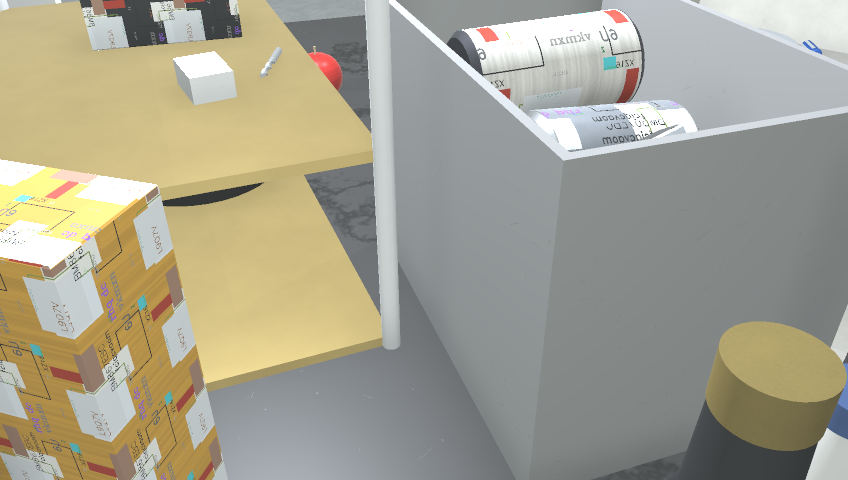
How much distance lies between the spot at 185,403 and the can seen at 558,59, point to point (metres)? A rough figure will do. Answer in JSON. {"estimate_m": 0.30}
How much distance lies between the block seen at 205,78 and the spot at 822,286, point to point (metres)? A rough figure will do. Answer in JSON. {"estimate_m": 0.41}
How much distance lies between the spot at 285,353 and the spot at 733,224, point to point (metres)? A rough figure will do. Answer in JSON. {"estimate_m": 0.31}
How much distance lies between the spot at 725,285 and the spot at 313,276, point to point (metres)? A rough figure will do. Answer in JSON. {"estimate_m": 0.33}
Would you say the spot at 733,224 is behind the can seen at 558,59, depth-wise, from the camera's view? Answer in JSON. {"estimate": false}
